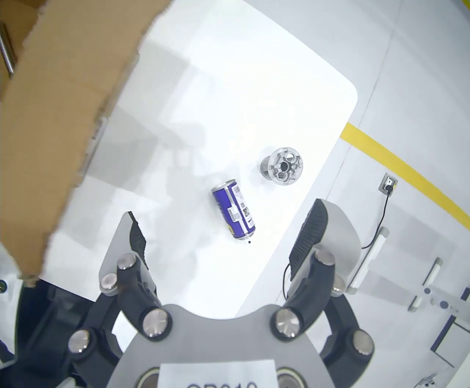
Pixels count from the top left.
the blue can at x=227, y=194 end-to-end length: 0.096m.
